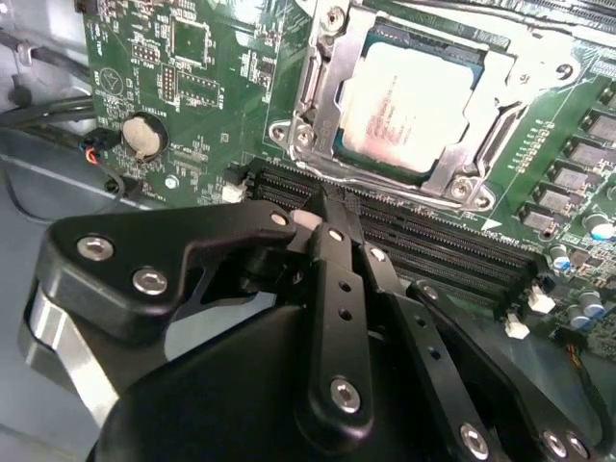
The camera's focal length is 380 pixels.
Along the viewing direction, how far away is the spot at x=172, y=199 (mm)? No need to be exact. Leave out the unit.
211
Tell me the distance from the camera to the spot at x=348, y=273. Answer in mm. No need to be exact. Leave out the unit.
99
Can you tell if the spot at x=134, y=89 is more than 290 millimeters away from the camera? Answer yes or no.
no
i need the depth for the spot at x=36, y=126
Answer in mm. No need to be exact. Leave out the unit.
226
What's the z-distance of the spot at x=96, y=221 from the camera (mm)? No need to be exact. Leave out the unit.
75
